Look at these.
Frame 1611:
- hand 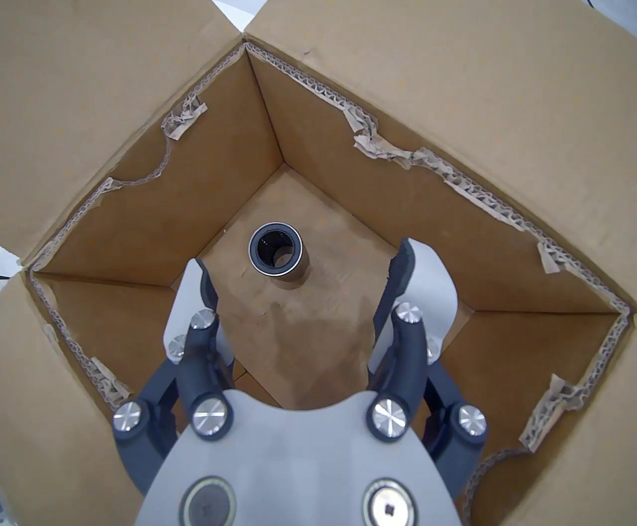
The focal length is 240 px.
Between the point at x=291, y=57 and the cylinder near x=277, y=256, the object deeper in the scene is the cylinder near x=277, y=256.
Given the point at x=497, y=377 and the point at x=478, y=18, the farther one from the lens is the point at x=497, y=377.
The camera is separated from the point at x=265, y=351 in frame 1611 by 268 mm.
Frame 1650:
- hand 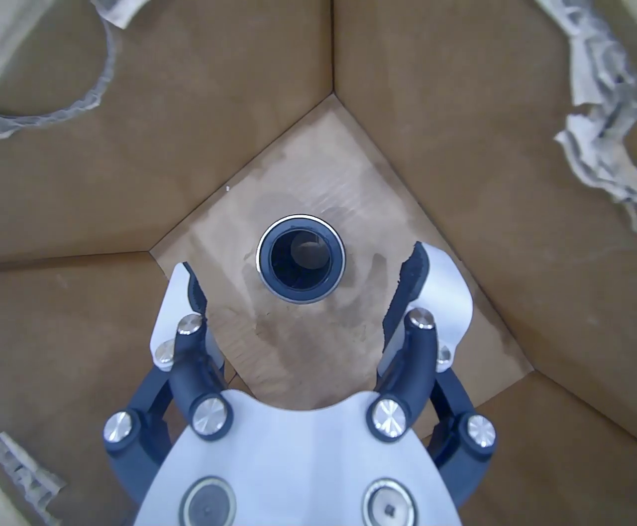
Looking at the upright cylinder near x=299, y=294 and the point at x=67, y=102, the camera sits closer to the point at x=67, y=102.
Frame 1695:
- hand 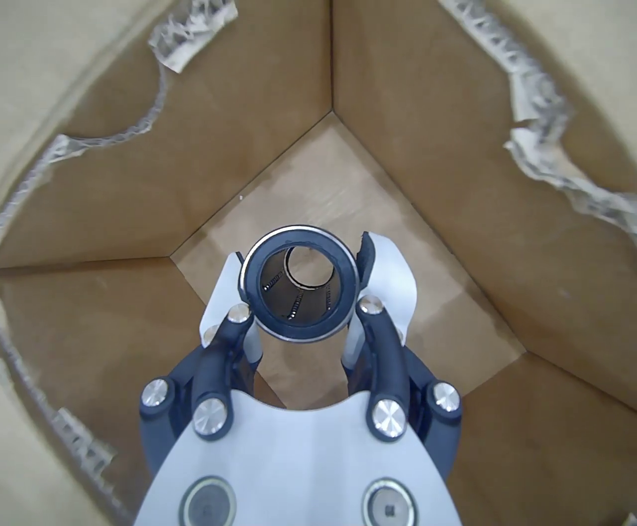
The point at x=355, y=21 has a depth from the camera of 111 mm.
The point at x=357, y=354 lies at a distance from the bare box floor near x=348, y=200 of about 160 mm.
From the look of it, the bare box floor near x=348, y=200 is 221 mm from the camera.
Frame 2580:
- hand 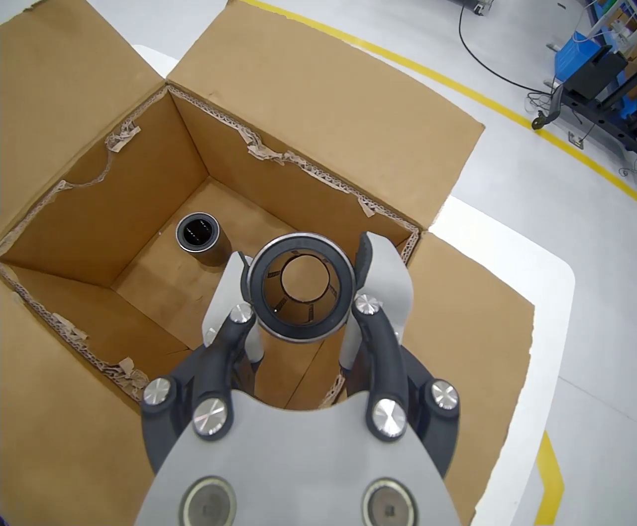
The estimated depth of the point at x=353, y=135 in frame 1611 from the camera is 161 mm.
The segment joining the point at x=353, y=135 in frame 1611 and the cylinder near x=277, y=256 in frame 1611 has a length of 158 mm.
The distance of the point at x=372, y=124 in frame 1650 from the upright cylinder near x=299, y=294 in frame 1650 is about 135 mm.
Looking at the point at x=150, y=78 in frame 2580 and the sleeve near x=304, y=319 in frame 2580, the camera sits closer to the sleeve near x=304, y=319 in frame 2580.
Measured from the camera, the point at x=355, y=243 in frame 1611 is 282 mm away.
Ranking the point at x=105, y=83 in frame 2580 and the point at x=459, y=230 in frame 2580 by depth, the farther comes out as the point at x=459, y=230 in frame 2580.
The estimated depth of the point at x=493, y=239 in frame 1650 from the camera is 130 mm.
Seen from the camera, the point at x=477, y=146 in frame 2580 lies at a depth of 1331 mm.
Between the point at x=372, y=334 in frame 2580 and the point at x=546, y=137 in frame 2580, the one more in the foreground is the point at x=372, y=334 in frame 2580.
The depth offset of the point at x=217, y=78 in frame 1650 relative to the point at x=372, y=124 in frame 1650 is -60 mm.
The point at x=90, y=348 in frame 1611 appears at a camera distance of 142 mm.
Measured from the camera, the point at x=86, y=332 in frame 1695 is 129 mm away.
